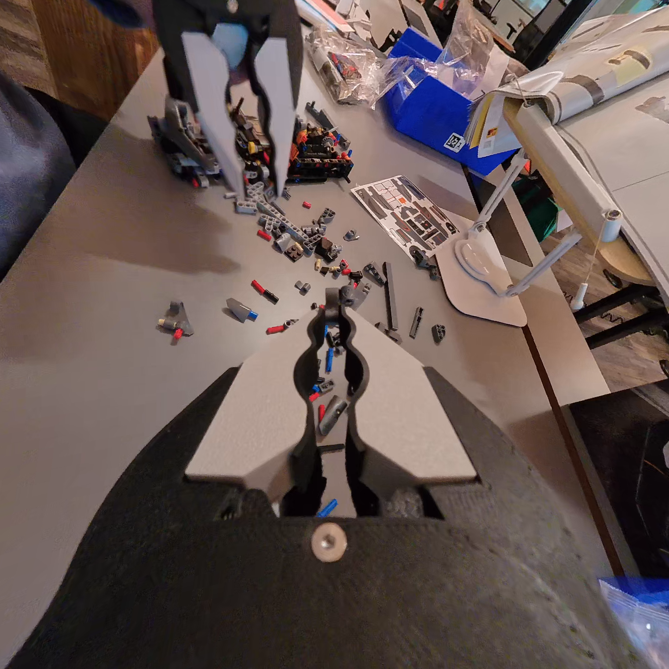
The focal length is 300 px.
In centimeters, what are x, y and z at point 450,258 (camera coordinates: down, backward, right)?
(-11.8, -46.6, 18.0)

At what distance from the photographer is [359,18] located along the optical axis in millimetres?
811

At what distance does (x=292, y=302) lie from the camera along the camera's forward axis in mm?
303

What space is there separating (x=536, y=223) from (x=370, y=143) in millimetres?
2687

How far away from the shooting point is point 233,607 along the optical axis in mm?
42

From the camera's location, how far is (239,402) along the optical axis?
80mm

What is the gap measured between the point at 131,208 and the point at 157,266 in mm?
68

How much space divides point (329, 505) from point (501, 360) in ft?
1.022

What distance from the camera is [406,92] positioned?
22.25 inches

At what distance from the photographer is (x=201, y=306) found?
25.9cm

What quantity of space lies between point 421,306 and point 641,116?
29.6 centimetres

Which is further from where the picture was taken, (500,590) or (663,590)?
(663,590)

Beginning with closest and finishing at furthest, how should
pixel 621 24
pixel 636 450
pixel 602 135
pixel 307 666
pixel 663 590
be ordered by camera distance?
1. pixel 307 666
2. pixel 663 590
3. pixel 602 135
4. pixel 636 450
5. pixel 621 24

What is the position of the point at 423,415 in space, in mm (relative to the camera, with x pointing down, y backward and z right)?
(21, -78, 23)

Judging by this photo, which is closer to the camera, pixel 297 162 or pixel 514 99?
pixel 297 162

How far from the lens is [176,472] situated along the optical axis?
0.207 feet

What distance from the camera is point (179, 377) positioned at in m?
0.224

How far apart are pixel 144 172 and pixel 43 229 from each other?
111 mm

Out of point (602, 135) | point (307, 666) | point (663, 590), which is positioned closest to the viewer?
point (307, 666)

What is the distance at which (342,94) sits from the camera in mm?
548

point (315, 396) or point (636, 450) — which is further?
point (636, 450)

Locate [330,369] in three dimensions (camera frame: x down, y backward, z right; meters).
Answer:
(0.033, -0.280, -0.005)

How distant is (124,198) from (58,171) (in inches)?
2.40
